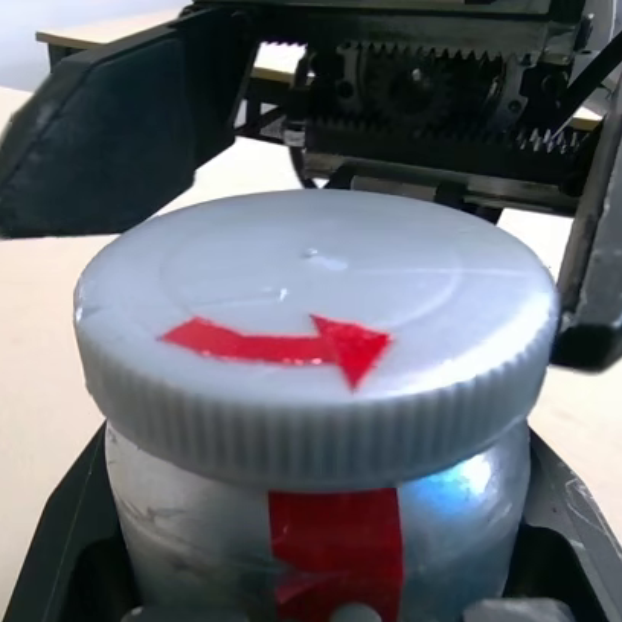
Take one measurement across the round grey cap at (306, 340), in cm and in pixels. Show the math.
Physical size ~ 5.9 cm
Edge pixels: (78, 340), (551, 340)
Apparent size = 551 - 78 = 473 px
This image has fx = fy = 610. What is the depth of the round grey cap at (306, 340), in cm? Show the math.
Distance from the camera = focal length * physical size / apparent size = 610 * 5.9 / 473 = 7.6 cm
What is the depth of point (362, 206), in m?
0.10
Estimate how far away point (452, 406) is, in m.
0.07
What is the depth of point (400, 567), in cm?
7.6
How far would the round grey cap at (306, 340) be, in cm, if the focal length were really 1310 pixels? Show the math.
Distance from the camera = focal length * physical size / apparent size = 1310 * 5.9 / 473 = 16.3 cm
